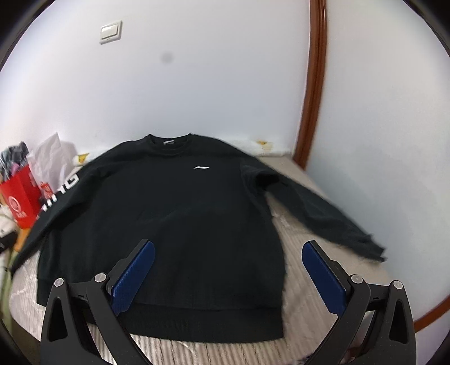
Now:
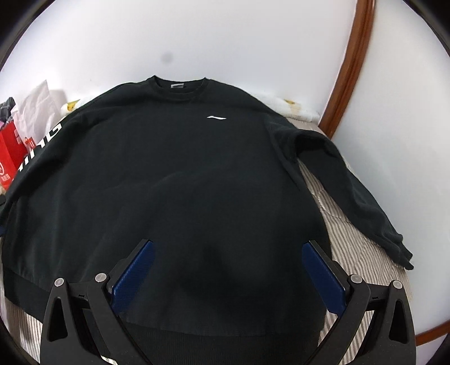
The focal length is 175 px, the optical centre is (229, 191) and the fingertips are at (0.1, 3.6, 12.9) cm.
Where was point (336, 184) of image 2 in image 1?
[294, 205]
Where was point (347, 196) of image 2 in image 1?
[303, 213]
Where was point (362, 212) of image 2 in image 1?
[319, 223]
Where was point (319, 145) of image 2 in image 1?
[276, 179]
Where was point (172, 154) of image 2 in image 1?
[170, 198]
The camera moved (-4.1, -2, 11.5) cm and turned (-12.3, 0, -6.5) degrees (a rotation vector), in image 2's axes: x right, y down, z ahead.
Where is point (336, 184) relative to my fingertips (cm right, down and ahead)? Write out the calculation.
Same point in image 1: (294, 205)
Lens distortion: too large to triangulate
Depth ≈ 27.1 cm
Right of the camera ≈ 19.2 cm
Down from the camera ≈ -1.4 cm
From the fingertips = (right, down, depth) − fingertips = (19.2, -1.4, 27.1) − (0.1, 3.6, 12.9) = (19.1, -5.0, 14.2) cm
Between the fingers? no
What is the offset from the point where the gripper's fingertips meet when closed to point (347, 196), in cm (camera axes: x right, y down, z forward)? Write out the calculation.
Same point in image 1: (303, 213)
Lens distortion: too large to triangulate
Depth ≈ 25.4 cm
Right of the camera ≈ 20.7 cm
Down from the camera ≈ 0.8 cm
From the fingertips = (right, down, depth) − fingertips = (20.7, 0.8, 25.4) − (0.1, 3.6, 12.9) = (20.6, -2.8, 12.5) cm
Between the fingers? no
